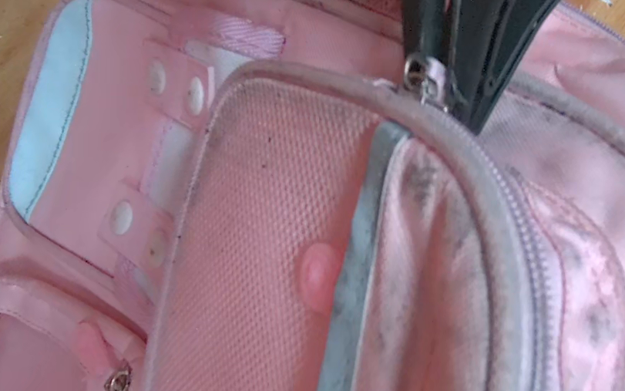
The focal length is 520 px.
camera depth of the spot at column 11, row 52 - 40.6 cm
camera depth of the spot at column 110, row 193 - 26.7 cm
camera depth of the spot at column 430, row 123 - 9.9 cm
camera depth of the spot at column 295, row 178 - 13.6 cm
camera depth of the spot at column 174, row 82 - 23.8 cm
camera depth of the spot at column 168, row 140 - 24.3 cm
